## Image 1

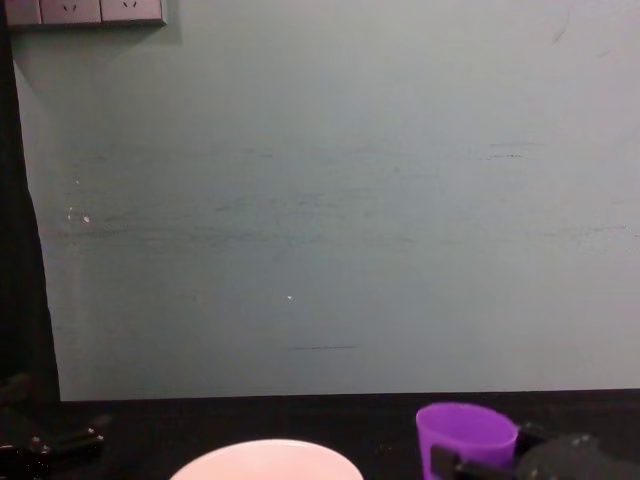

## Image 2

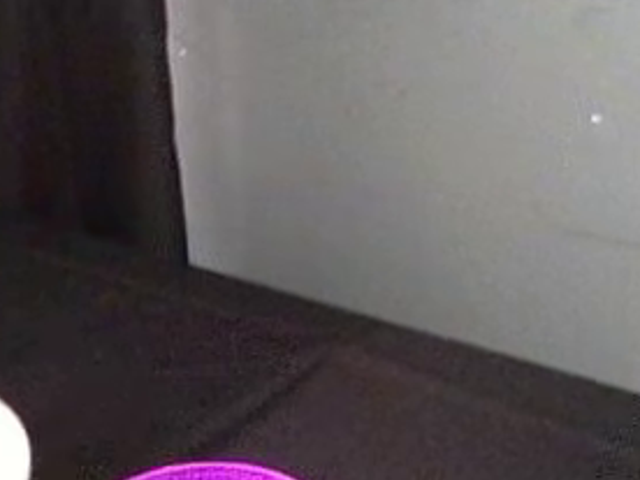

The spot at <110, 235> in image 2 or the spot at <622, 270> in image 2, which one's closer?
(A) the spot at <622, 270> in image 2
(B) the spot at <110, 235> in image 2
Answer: A
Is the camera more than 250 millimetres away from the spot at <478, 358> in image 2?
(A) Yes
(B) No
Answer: A
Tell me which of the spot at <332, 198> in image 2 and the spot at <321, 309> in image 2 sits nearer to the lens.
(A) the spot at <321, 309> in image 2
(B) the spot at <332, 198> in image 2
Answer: A
